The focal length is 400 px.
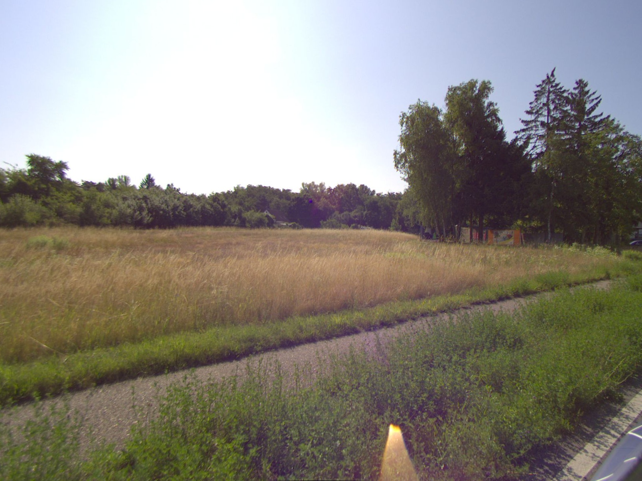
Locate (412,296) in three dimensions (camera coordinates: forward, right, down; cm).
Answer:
(902, 206, 122)

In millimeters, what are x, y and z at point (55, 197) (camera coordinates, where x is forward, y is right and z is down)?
(58118, -38713, -6122)

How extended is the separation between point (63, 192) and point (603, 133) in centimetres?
6751

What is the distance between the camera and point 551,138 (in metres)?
32.8

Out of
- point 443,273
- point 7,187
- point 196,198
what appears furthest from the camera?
point 196,198

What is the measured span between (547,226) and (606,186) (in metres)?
7.33

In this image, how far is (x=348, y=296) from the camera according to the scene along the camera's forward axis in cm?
792

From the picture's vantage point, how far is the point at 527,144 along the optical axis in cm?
4103

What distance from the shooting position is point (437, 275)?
1060 cm

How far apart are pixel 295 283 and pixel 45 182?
63.9m

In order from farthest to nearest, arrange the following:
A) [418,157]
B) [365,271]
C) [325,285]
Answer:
[418,157]
[365,271]
[325,285]

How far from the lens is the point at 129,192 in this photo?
76.0 meters

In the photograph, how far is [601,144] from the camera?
3792 centimetres

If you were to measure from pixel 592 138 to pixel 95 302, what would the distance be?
145ft

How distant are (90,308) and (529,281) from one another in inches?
421

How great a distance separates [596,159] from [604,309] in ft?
100.0

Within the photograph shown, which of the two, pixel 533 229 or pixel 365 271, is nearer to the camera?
pixel 365 271

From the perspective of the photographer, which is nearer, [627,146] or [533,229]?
[627,146]

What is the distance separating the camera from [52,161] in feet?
197

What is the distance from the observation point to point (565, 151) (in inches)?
1254

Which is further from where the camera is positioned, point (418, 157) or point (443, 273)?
point (418, 157)

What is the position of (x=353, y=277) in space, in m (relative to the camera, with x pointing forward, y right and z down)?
(8.49, 0.70, 0.75)

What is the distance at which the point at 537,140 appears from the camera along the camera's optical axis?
36.1 m
